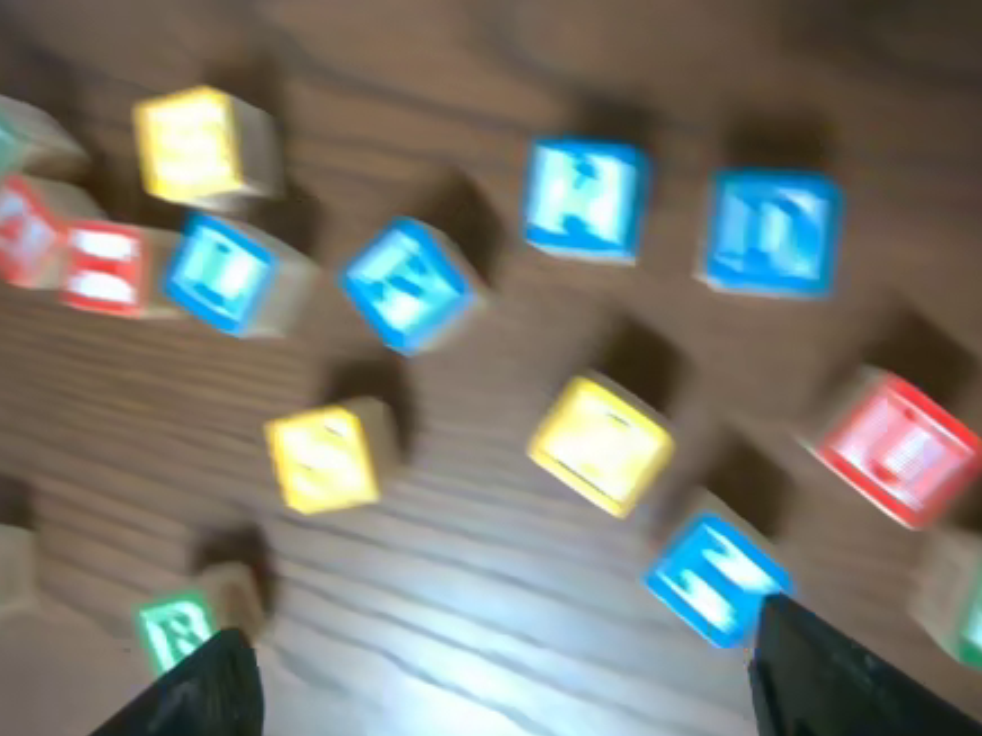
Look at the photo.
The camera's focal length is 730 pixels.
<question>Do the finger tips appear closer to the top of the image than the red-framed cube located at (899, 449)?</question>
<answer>No.</answer>
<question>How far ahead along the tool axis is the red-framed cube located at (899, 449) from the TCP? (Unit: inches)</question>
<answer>About 4.0 in, forward only.</answer>
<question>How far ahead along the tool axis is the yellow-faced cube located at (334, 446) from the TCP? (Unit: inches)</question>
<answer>About 5.3 in, forward only.</answer>
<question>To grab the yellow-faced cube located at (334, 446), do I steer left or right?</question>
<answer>Confirmed: left.</answer>
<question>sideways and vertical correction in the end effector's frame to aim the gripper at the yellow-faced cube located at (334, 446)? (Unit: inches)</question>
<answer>It's 1.9 in to the left and 1.5 in down.</answer>
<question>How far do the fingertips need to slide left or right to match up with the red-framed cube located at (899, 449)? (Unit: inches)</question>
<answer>Should be 4.4 in to the right.</answer>
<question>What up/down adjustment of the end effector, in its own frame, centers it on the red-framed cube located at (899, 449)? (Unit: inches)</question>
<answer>In the gripper frame, the vertical correction needed to align with the red-framed cube located at (899, 449) is 0.9 in down.</answer>
